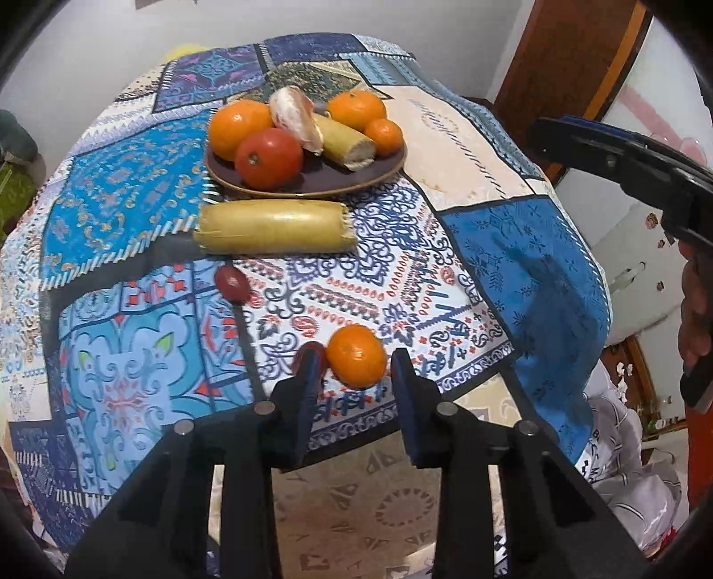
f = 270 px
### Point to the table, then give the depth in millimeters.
x=445, y=285, 188 millimeters

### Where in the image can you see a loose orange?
x=355, y=355

